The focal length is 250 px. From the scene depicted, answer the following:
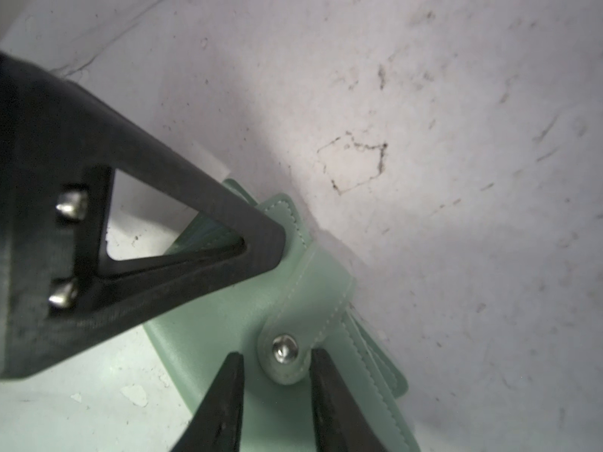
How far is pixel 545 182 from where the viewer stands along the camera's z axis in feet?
0.293

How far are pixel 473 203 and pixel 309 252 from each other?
0.058 meters

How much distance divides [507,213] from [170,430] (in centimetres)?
17.2

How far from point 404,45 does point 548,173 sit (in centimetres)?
6.1

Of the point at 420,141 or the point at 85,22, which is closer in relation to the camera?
the point at 420,141

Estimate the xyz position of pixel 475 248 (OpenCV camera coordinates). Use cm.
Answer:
(5.9, 0.7, 9.4)

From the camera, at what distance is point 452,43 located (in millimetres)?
91

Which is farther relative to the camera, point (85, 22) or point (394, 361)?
point (85, 22)

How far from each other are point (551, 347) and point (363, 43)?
4.52 inches

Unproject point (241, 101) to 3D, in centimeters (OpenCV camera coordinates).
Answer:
(-2.6, -5.0, 10.7)

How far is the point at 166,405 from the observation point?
0.409 ft

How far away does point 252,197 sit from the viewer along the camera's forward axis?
10.9 centimetres

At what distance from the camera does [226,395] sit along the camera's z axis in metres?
0.072

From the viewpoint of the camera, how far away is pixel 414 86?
0.094 m

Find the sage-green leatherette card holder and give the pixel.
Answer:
[198,343]

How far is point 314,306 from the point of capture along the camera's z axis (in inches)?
3.84

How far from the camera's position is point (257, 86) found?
10.5cm
